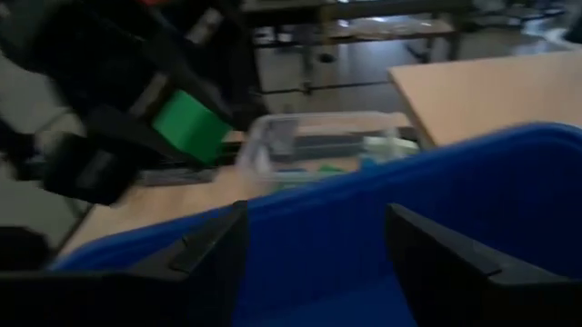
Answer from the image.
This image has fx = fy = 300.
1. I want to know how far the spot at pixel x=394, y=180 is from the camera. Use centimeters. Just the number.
31.5
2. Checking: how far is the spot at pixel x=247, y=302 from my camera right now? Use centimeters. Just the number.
38.3
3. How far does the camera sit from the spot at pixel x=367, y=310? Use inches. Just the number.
15.6
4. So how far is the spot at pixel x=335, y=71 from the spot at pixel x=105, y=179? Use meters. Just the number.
3.102
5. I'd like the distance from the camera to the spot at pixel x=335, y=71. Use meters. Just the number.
3.102
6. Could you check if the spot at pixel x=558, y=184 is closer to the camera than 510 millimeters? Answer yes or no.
yes
